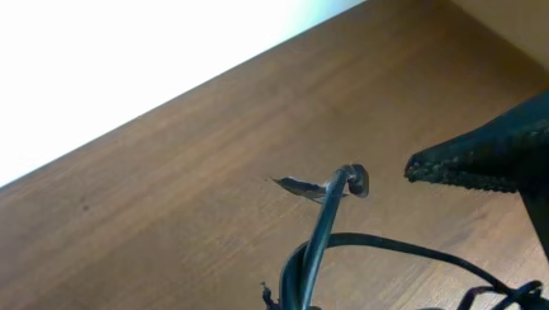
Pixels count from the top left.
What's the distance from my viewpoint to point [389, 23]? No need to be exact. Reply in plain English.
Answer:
The camera sees point [389, 23] at a depth of 0.78 m.
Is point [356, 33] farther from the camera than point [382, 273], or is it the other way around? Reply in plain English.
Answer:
When point [356, 33] and point [382, 273] are compared by camera distance, the farther is point [356, 33].
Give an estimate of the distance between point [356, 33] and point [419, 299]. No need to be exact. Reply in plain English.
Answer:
Measured point to point, point [356, 33] and point [419, 299] are 0.48 m apart.
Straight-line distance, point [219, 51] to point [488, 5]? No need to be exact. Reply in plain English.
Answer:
In the real scene, point [219, 51] and point [488, 5] are separated by 0.55 m, point to point.
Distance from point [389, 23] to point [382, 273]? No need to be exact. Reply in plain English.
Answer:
The Euclidean distance from point [382, 273] to point [389, 23] measures 0.49 m.
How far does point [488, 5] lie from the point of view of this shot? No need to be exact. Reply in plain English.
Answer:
Relative to the camera, point [488, 5] sits at a depth of 0.80 m.
